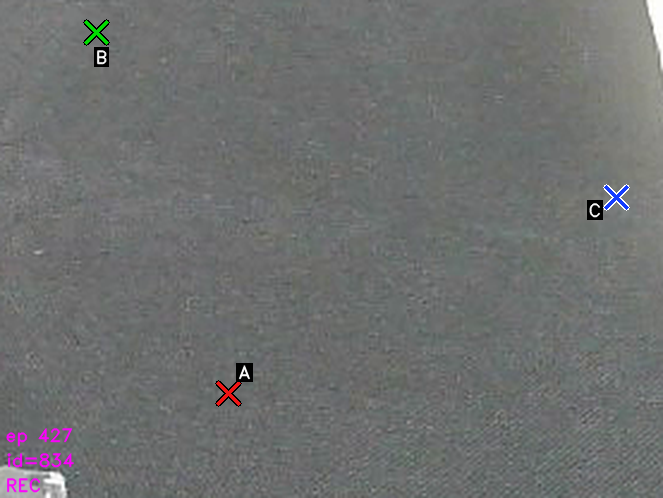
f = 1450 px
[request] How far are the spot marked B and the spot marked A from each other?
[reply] About 15.1 centimeters apart.
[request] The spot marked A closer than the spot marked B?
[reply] Yes
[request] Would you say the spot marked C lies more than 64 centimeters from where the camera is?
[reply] No
